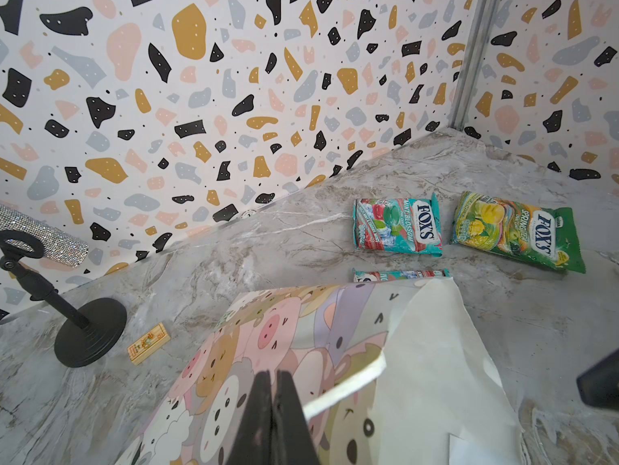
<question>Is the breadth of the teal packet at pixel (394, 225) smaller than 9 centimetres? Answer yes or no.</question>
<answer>no</answer>
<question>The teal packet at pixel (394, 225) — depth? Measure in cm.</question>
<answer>47.1</answer>
